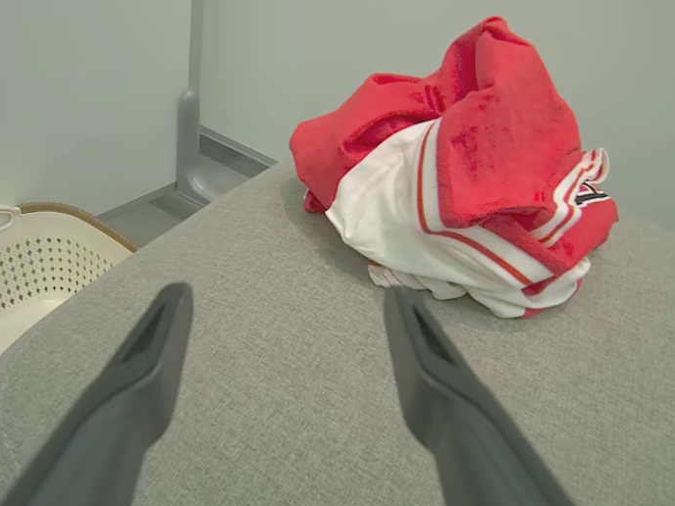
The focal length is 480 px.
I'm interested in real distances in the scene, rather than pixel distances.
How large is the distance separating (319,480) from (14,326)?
0.61m

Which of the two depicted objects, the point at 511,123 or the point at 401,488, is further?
the point at 511,123

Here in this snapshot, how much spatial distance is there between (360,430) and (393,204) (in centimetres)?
12.3

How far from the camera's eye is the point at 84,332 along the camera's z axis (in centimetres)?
23.8

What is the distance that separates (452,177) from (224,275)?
0.14m

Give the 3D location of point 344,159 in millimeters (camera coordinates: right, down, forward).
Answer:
(4, -56, 292)

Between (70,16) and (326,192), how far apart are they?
1.466 ft

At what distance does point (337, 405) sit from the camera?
232 millimetres

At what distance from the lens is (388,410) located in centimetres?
23.5

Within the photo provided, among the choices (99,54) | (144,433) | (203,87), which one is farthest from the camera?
(203,87)

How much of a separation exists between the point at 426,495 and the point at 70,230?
60.0 cm

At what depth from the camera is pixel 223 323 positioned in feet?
0.84

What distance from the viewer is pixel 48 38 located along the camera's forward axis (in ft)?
1.70

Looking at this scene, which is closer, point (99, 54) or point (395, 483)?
point (395, 483)

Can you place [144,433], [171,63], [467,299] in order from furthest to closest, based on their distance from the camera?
1. [171,63]
2. [467,299]
3. [144,433]

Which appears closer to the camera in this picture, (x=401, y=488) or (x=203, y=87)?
(x=401, y=488)

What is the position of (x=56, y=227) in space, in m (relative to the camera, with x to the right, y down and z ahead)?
(-0.386, -0.037, 0.619)

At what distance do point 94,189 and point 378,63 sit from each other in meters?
0.50

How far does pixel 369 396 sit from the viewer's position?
23.8 cm

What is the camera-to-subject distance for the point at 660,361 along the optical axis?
0.30 meters

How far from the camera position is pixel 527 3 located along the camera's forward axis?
70.0 cm

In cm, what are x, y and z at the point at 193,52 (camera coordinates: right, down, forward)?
(-22.3, -31.4, 73.8)

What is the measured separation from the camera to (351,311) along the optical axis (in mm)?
279
